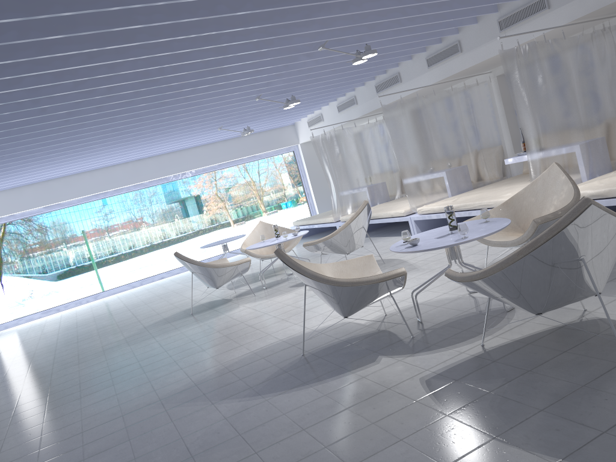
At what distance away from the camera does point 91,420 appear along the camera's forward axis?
3.54 m

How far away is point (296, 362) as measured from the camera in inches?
140

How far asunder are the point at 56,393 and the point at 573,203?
4.33 meters

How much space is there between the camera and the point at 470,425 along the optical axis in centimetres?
219

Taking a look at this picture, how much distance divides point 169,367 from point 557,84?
461cm

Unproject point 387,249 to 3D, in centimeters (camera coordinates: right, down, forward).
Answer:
(103, 25, 697)

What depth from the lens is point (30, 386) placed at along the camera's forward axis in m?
4.92

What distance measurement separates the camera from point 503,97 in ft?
25.9

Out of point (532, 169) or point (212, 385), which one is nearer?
point (212, 385)

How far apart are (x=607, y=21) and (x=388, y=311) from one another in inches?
183

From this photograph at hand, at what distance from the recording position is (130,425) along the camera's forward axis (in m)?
3.25

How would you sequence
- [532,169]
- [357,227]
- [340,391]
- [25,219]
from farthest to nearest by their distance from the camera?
[25,219] → [357,227] → [532,169] → [340,391]

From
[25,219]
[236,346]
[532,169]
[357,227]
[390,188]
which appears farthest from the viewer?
[25,219]

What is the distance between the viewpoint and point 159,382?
394 centimetres

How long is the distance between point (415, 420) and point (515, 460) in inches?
21.2

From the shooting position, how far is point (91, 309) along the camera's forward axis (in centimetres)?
927

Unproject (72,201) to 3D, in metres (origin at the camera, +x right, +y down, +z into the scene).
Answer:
(-4.55, -0.58, 10.31)

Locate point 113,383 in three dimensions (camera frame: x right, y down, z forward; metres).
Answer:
(-1.56, 1.22, 4.27)

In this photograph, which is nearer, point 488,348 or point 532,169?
point 488,348

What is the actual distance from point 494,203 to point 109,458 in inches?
180

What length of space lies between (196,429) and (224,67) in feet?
12.9

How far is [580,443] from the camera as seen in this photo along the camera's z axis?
188 cm

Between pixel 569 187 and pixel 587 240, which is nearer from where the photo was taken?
pixel 587 240
